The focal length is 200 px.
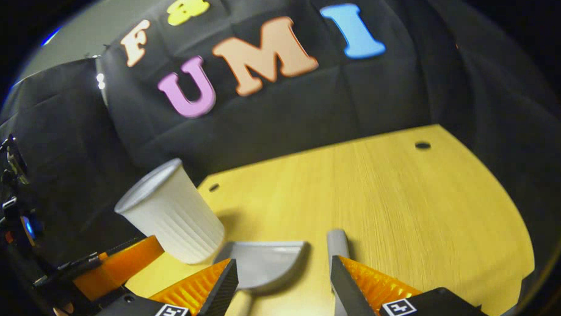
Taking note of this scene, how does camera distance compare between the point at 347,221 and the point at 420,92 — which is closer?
the point at 347,221

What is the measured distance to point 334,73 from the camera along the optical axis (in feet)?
1.722

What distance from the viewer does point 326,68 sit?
52.3 centimetres

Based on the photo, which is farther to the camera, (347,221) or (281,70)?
(281,70)

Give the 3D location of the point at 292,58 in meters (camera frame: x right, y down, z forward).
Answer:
(0.036, -0.333, 0.525)

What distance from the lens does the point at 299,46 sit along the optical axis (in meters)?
0.501

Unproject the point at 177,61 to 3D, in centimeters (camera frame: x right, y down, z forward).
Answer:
(-35.2, -41.3, 57.2)

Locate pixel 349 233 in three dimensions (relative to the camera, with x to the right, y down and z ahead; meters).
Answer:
(0.107, 0.126, 0.272)

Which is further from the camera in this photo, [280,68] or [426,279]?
[280,68]

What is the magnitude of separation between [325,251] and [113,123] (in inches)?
43.61

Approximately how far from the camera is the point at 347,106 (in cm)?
56.8

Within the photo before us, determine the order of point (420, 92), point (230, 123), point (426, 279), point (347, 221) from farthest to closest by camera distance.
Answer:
point (230, 123)
point (420, 92)
point (347, 221)
point (426, 279)

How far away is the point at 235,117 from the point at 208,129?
123 mm

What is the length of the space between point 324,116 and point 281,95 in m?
0.149

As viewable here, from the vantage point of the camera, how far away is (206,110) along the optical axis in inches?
25.84

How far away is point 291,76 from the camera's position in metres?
0.553

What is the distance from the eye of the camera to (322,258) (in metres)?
0.250

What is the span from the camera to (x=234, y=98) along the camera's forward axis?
2.035ft

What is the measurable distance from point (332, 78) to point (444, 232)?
20.04 inches

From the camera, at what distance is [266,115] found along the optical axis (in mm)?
633

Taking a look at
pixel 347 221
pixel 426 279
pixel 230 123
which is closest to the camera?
pixel 426 279

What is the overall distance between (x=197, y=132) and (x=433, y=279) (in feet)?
2.616

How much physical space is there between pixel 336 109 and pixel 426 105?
302 mm
